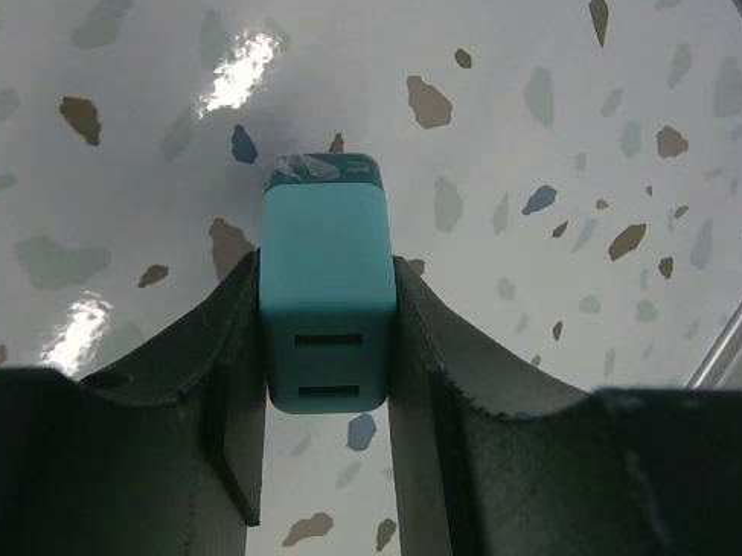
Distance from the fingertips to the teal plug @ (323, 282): 29mm.
